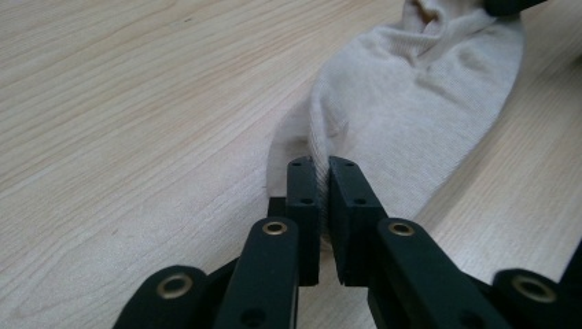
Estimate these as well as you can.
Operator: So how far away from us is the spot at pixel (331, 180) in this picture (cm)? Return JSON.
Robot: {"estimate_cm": 9.7}
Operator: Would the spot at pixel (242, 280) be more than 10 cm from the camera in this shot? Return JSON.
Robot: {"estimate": false}
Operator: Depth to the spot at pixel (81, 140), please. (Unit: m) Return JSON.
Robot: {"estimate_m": 0.149}
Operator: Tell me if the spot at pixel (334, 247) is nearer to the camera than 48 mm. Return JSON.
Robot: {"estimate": false}
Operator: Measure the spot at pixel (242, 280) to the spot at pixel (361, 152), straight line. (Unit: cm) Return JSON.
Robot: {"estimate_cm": 10.0}
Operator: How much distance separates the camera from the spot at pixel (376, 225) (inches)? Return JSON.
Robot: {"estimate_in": 2.9}
